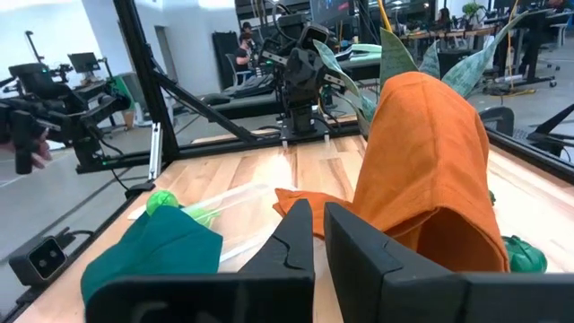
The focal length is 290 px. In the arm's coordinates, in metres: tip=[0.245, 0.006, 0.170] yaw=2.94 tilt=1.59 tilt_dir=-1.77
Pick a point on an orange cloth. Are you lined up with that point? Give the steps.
Orange cloth: pixel (421, 200)
Spot straight below the gripper: below the image
Offset right in the image ~ 0.061 m
Offset up in the image ~ 0.048 m
Image right, in the arm's axes = (cos(yaw), sin(yaw)) = (cos(2.94), sin(2.94)) = (-0.980, 0.200)
Image up, in the arm's axes = (-sin(yaw), cos(yaw)) = (-0.200, -0.980)
Move = offset right * image right + offset up * image up = 0.061 * (-0.980, 0.200) + 0.048 * (-0.200, -0.980) = (-0.069, -0.035) m
Goal = tip + move = (0.245, 0.006) + (-0.069, -0.035) = (0.176, -0.029) m
Length of the move = sqrt((-0.069)**2 + (-0.035)**2) = 0.077 m
Lined up (within 0.02 m)? 0.077 >= 0.02, so no
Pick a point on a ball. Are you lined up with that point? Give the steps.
Ball: pixel (162, 197)
Spot straight below the gripper: below the image
Offset right in the image ~ -0.234 m
Offset up in the image ~ 0.326 m
Image right, in the arm's axes = (cos(yaw), sin(yaw)) = (cos(2.94), sin(2.94)) = (-0.980, 0.200)
Image up, in the arm's axes = (-sin(yaw), cos(yaw)) = (-0.200, -0.980)
Move = offset right * image right + offset up * image up = -0.234 * (-0.980, 0.200) + 0.326 * (-0.200, -0.980) = (0.164, -0.366) m
Goal = tip + move = (0.245, 0.006) + (0.164, -0.366) = (0.409, -0.360) m
Length of the move = sqrt(0.164**2 + (-0.366)**2) = 0.401 m
Lined up (within 0.02 m)? 0.401 >= 0.02, so no
